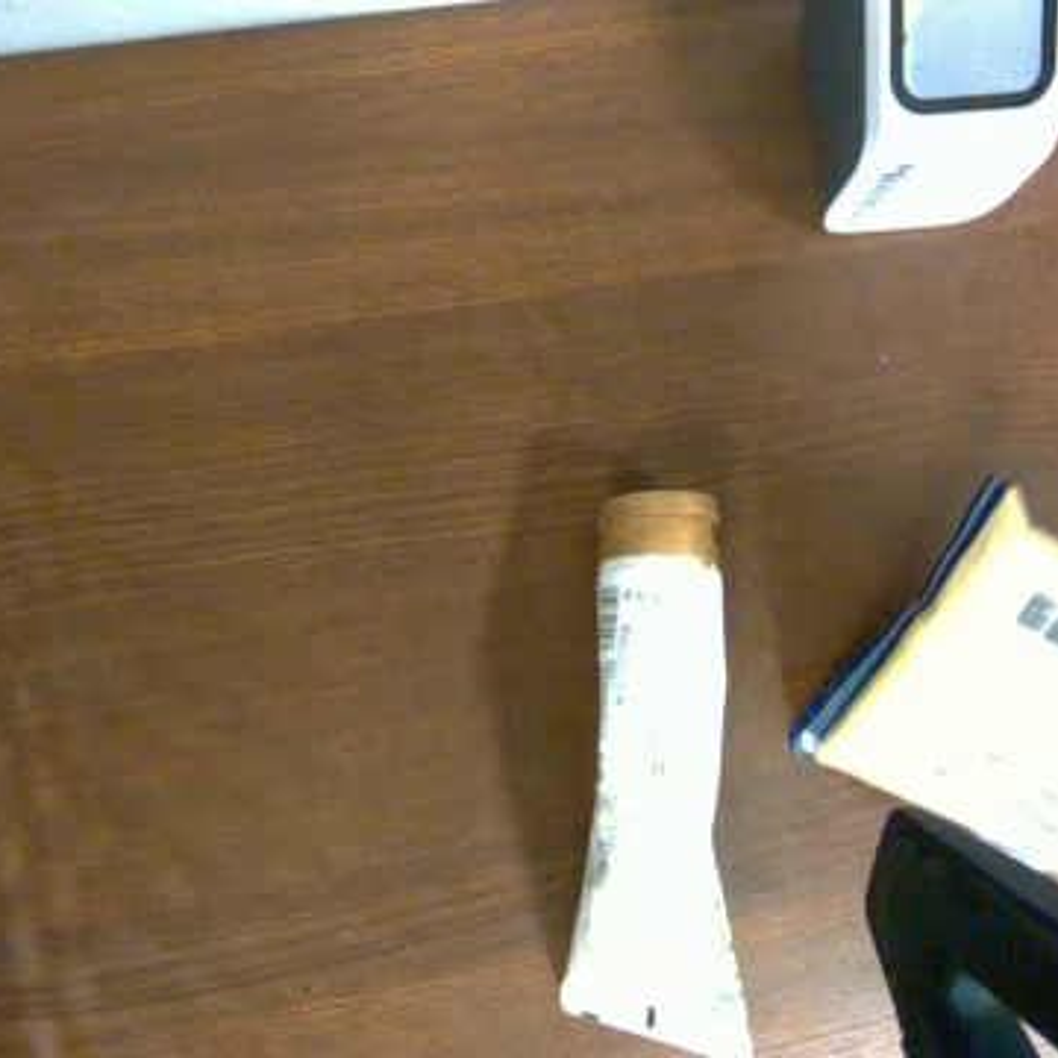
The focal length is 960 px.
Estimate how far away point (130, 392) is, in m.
0.419
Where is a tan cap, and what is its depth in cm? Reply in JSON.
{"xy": [656, 524], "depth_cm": 37.4}
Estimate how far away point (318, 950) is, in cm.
39.0
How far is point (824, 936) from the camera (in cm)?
40.5
